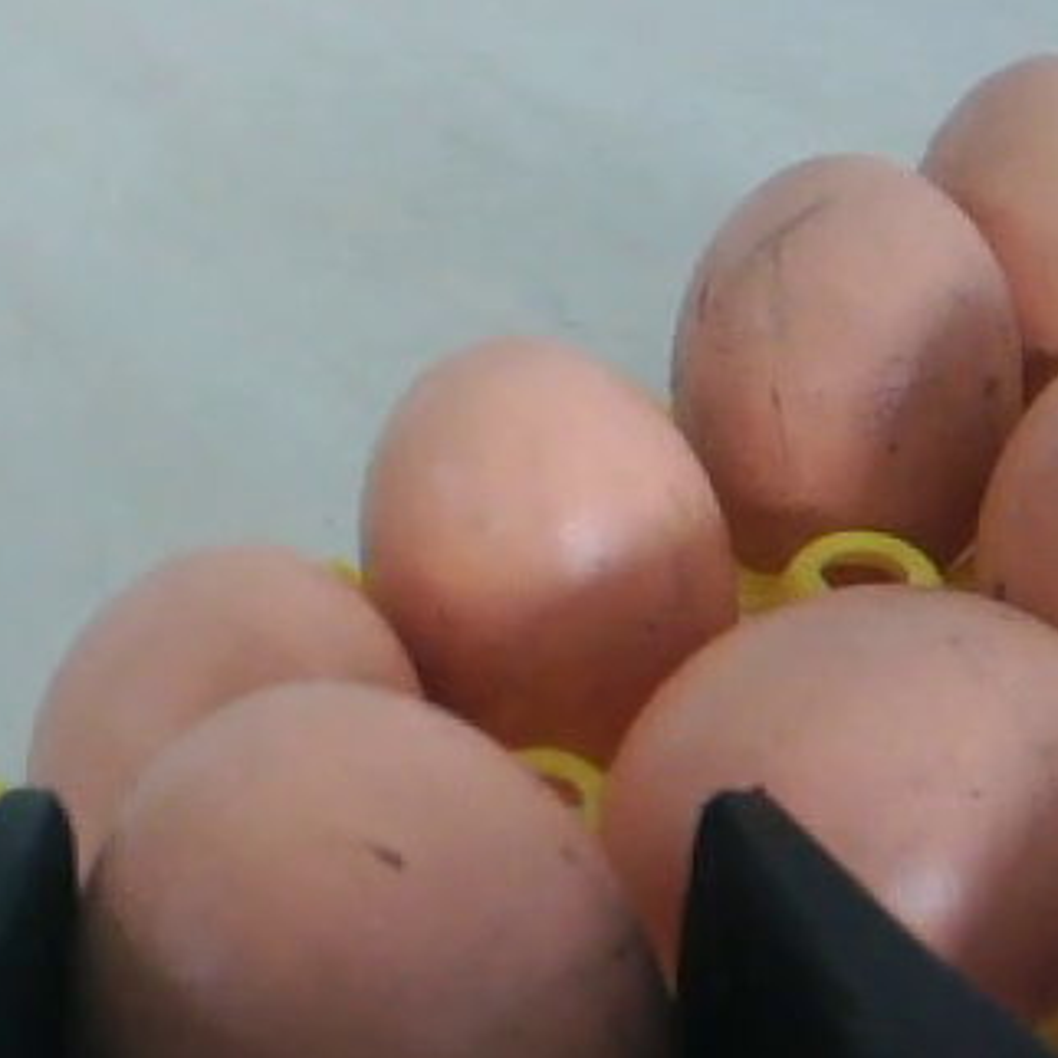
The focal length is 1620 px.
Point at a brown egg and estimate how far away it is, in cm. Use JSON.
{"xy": [372, 1020], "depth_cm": 9.3}
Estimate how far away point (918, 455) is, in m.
0.196
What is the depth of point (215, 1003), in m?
0.095
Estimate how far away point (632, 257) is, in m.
0.335
